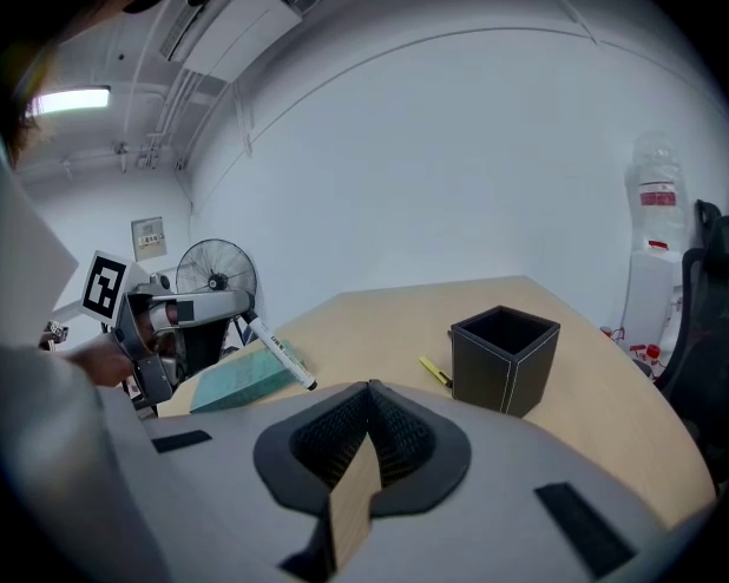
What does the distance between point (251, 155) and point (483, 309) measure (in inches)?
73.82

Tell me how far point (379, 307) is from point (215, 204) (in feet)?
7.383

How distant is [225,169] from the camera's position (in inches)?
52.71

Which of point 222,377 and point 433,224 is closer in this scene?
point 222,377

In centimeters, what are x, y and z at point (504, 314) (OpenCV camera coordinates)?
(17.6, 2.9, 18.9)

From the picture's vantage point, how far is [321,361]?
1.266ft

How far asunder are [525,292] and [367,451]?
637 mm

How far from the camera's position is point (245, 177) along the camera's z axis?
1225 millimetres

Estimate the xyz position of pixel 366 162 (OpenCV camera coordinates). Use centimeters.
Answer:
(0.6, -66.6, 80.3)

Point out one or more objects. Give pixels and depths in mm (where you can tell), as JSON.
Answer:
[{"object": "black cap", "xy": [312, 385], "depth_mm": 163}, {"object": "fan", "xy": [216, 273]}, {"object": "yellow pen", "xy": [435, 372], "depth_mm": 264}, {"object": "teal notebook", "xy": [241, 379], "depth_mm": 299}, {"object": "black square pen holder", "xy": [504, 360], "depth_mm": 116}]

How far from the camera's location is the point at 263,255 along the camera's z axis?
1366 millimetres

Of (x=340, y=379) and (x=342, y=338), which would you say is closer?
(x=340, y=379)

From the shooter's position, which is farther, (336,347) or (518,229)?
(518,229)

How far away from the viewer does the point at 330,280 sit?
1.110m

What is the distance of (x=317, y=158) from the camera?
912 mm

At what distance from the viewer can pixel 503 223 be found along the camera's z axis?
0.618 meters

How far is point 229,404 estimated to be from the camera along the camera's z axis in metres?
0.254

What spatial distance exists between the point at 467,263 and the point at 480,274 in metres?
0.078
